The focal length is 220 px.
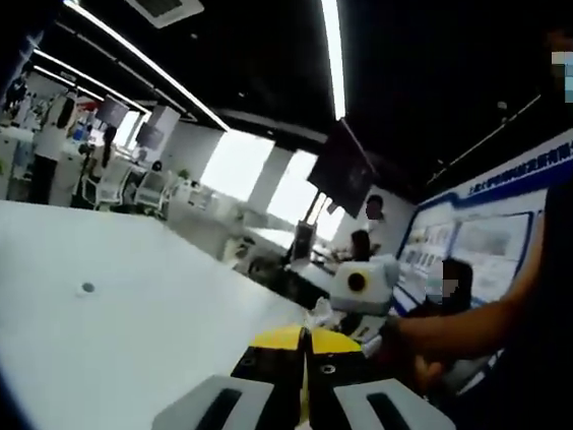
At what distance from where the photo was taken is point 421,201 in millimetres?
3941

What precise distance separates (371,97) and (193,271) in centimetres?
282.0

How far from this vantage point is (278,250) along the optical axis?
7.522 ft

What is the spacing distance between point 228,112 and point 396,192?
427.9 centimetres

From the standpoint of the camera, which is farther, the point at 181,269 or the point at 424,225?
the point at 424,225

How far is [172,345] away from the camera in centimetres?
35.4

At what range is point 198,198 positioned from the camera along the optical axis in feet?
13.485

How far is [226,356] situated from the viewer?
0.402m

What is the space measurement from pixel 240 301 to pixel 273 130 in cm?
445.7

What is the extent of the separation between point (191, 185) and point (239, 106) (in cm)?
203.5

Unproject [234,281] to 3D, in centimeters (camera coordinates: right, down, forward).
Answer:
(-22.4, 27.4, 85.9)

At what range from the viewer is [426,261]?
2.535 m

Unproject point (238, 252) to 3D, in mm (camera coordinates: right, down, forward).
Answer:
(-565, 431, 2439)

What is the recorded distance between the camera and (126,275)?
0.491 m

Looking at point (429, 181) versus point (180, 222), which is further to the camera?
point (429, 181)

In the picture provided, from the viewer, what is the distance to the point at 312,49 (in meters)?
2.024

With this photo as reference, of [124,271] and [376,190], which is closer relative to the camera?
[124,271]
